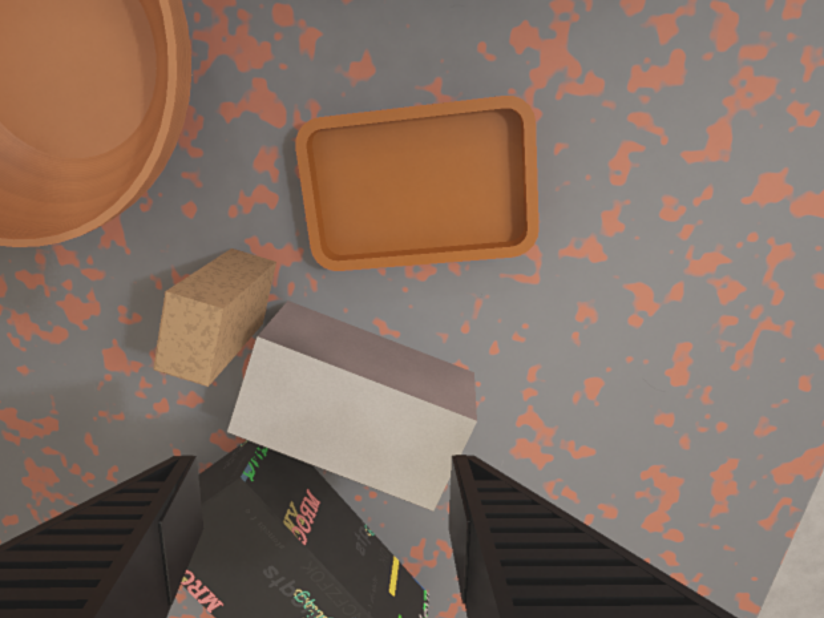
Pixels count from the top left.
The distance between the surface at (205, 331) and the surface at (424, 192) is 8.1 centimetres.
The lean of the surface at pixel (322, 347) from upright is 0 deg.
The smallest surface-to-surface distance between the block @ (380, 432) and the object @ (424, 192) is 2.0 centimetres.
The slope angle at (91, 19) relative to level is 0 deg.
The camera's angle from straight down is 19 deg.
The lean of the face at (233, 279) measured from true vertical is 0 deg.
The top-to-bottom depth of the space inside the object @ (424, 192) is 0.8 centimetres.
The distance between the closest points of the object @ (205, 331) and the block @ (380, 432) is 0.6 centimetres.
